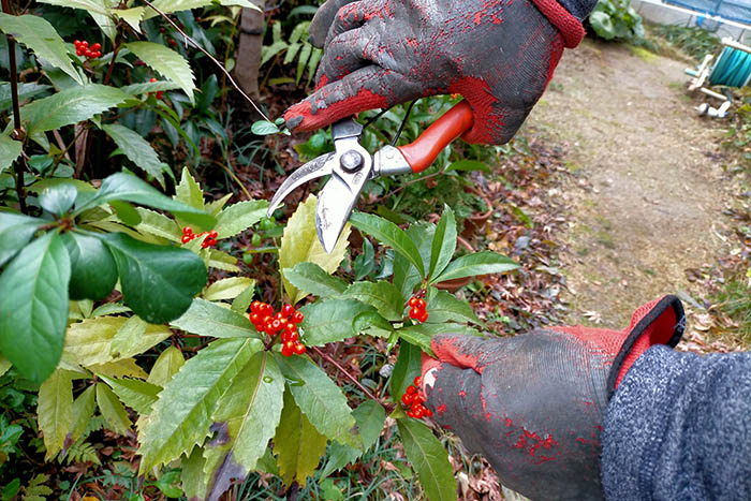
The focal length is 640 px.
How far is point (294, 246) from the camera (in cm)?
49.8
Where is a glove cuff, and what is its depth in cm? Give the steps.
Pixel: (647, 335)
Edges: (607, 398), (679, 299)
Apparent span = sqrt((679 - 607)^2 + (398 - 299)^2) = 122 px
Physical span ≈ 7.5 cm
Distance = focal length * physical span / apparent span = 640 * 7.5 / 122 = 39.3 cm
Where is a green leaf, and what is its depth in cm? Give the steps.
Pixel: (191, 400)
Edges: (141, 471), (241, 338)
Apparent span = sqrt((241 - 141)^2 + (471 - 338)^2) = 166 px
Physical span ≈ 10.3 cm
Distance = focal length * physical span / apparent span = 640 * 10.3 / 166 = 39.7 cm
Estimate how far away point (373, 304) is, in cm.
44.0
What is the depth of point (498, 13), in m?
0.49
